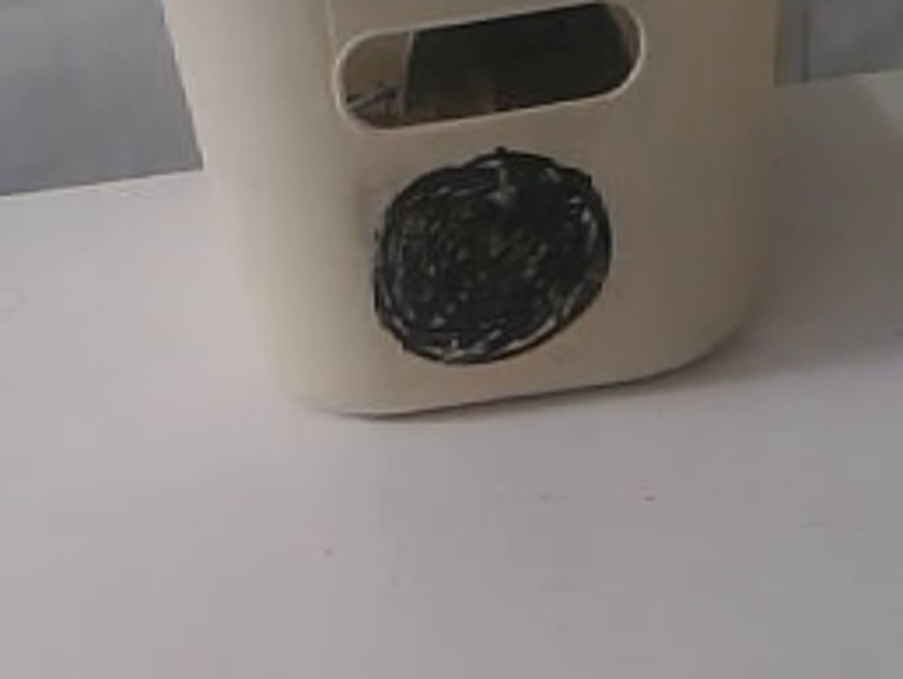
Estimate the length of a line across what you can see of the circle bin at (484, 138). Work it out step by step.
Physical size ≈ 15.8 cm
Edges: (194, 110), (771, 110)
Apparent size = 771 - 194 = 577 px
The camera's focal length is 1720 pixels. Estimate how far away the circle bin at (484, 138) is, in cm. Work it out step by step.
Distance = focal length × physical size / apparent size = 1720 × 15.8 / 577 = 47.1 cm
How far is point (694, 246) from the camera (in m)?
0.481
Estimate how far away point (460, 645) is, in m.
0.420
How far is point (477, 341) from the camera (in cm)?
48.9
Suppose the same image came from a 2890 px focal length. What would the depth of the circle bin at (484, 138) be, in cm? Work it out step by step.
Distance = focal length × physical size / apparent size = 2890 × 15.8 / 577 = 79.1 cm
